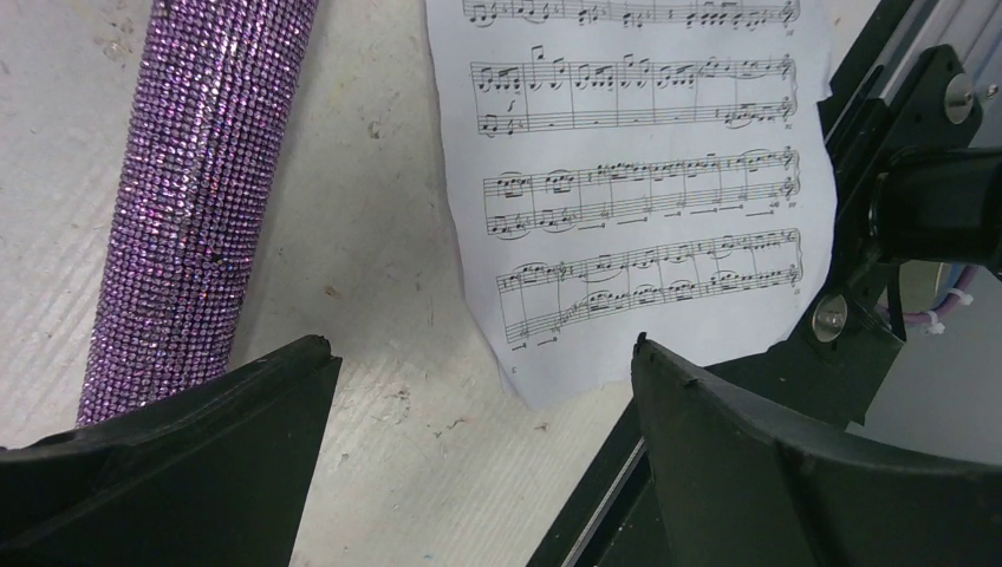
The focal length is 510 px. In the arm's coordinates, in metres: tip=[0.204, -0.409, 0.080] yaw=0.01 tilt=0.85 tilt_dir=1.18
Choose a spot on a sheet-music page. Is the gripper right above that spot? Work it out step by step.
Sheet-music page: at (638, 165)
Spot straight below the gripper: (421, 312)
Offset right in the picture ≈ 0.104 m
Offset up in the picture ≈ 0.064 m
Picture right, in the arm's axes = (cos(yaw), sin(yaw)) = (cos(0.01), sin(0.01)) = (1.000, 0.010)
Picture up, in the arm's axes = (-sin(yaw), cos(yaw)) = (-0.010, 1.000)
Move = offset right × picture right + offset up × picture up = 0.104 × (1.000, 0.010) + 0.064 × (-0.010, 1.000) = (0.103, 0.065) m
New position = tip + move = (0.204, -0.409) + (0.103, 0.065) = (0.307, -0.344) m
Distance to move = √(0.103² + 0.065²) = 0.122 m
Lined up (within 0.02 m)? 0.122 ≥ 0.02, so no
